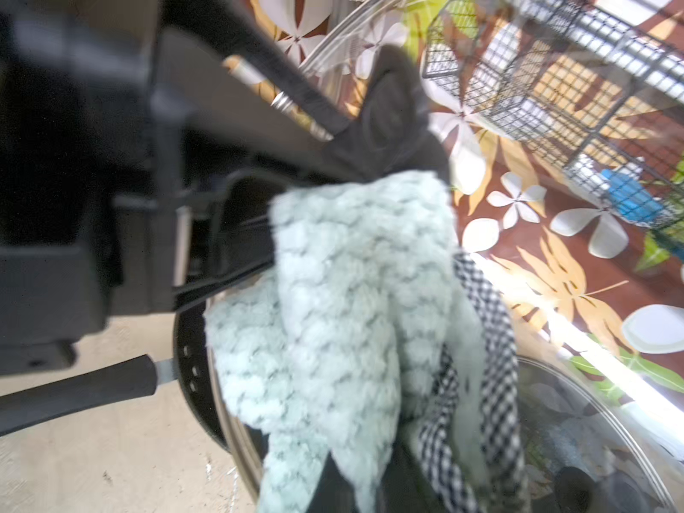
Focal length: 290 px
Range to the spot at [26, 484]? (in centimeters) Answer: approximately 28.0 centimeters
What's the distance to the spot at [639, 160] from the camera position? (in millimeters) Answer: approximately 370 millimeters
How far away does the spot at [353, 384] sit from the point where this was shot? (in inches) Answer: approximately 2.6 inches
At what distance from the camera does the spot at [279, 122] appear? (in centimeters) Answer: approximately 6.4 centimeters
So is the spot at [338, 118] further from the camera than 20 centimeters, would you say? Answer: no
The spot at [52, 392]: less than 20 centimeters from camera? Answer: no
